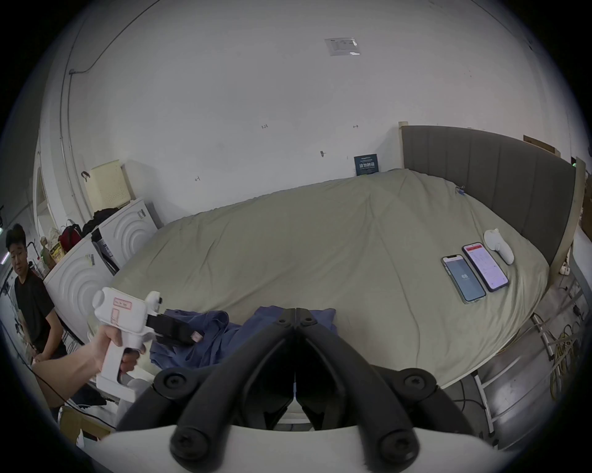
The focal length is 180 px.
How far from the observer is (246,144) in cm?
109.0

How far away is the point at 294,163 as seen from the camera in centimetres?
115.4

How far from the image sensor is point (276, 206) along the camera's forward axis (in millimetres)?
900

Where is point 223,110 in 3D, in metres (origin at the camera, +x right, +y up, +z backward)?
(-0.516, 0.894, -0.952)

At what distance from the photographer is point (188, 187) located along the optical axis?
49.27 inches

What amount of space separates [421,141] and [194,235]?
1380 millimetres

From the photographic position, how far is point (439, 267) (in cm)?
32.5

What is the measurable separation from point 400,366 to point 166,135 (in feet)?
5.93

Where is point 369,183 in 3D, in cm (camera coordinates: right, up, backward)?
(39.9, 28.8, -86.8)

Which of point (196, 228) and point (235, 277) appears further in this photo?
point (196, 228)

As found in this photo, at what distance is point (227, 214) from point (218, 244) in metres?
0.38

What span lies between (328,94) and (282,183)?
28.30 inches

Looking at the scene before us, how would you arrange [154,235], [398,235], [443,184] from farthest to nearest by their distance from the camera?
[154,235], [443,184], [398,235]

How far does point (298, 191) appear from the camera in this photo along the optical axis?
105.2 centimetres

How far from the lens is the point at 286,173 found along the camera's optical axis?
1.20 metres

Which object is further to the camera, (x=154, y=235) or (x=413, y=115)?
(x=154, y=235)

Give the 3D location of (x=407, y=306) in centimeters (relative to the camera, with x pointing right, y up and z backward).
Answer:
(21.8, -13.7, -28.2)

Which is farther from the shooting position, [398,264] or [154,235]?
[154,235]

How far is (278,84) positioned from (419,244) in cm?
122.0

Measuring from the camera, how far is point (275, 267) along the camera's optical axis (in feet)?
1.57

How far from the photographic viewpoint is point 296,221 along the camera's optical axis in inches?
27.04

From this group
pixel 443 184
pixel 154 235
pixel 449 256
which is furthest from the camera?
pixel 154 235

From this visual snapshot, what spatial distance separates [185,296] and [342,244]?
0.51m
